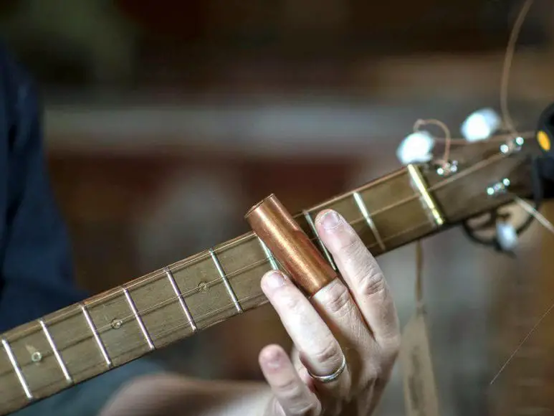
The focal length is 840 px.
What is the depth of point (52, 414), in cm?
53.1
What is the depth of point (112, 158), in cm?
79.1
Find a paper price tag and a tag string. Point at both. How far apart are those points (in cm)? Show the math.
Paper price tag: pixel (419, 384), depth ~ 50.6 cm
Tag string: pixel (419, 275), depth ~ 53.6 cm
Gap across the image ~ 6.4 cm
Depth gap = 53.6 - 50.6 = 3.0 cm
Straight-line distance = sqrt(gap across the image**2 + depth gap**2) = sqrt(6.4**2 + 3.0**2) = 7.1 cm
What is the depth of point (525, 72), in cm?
71.8
